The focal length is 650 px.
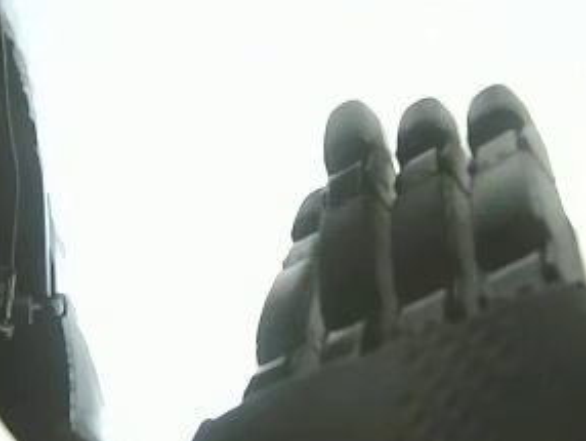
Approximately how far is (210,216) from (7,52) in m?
0.173

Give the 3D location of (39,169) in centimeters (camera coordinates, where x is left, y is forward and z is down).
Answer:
(18.6, 47.0, -3.8)

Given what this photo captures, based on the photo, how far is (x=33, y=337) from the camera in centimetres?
54.7

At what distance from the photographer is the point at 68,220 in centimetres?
49.5

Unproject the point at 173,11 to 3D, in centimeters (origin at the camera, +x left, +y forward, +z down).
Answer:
(6.4, 33.7, -11.2)

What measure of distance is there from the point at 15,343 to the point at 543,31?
477mm

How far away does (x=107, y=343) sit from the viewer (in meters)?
0.564

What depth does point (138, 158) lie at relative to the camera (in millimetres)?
414

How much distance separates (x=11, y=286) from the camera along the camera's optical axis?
508 millimetres

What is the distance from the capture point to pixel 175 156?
396 mm

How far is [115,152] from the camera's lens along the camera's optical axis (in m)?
0.423

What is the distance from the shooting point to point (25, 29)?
40.4 cm

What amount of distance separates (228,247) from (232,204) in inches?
1.37

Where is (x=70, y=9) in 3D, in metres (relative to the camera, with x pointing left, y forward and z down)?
(0.132, 0.372, -0.125)

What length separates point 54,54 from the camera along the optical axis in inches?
15.84
